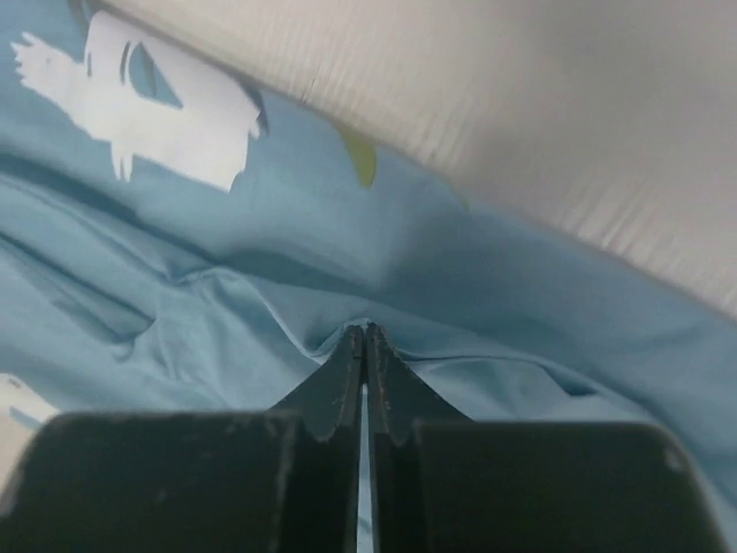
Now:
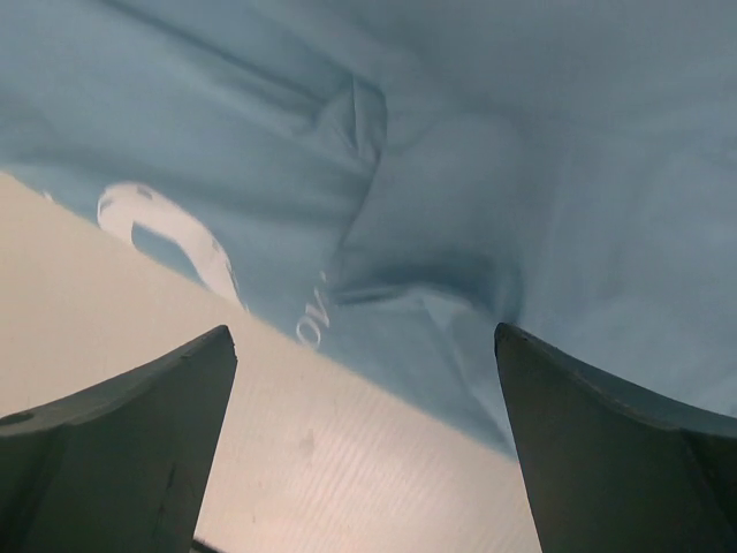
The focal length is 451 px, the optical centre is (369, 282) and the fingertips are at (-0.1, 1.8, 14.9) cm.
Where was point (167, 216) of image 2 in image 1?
[32, 403]
